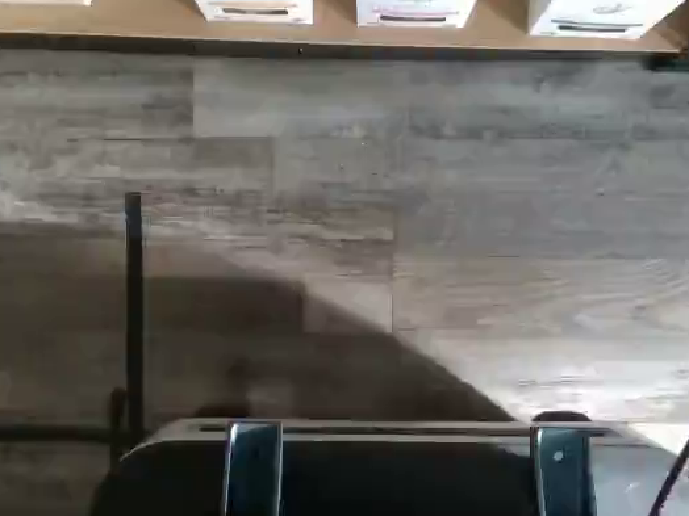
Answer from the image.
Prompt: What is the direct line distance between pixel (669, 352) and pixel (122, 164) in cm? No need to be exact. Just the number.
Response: 70

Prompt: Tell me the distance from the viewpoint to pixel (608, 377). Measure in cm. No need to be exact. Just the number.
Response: 95

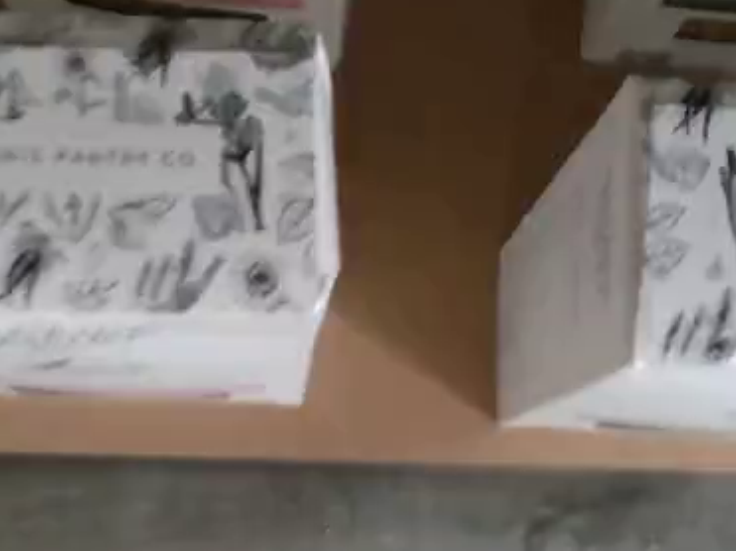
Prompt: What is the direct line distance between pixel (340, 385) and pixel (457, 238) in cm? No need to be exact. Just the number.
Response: 7

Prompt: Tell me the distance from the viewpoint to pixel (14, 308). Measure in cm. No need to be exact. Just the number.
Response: 24

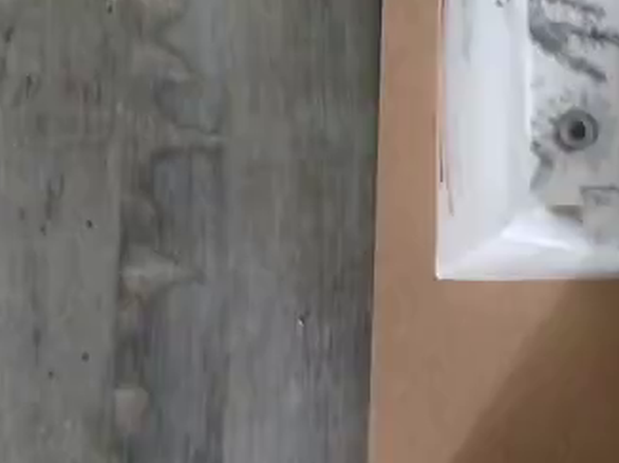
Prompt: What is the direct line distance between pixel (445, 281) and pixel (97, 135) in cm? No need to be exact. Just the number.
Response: 15

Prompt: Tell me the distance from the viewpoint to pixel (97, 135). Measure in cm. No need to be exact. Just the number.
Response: 43

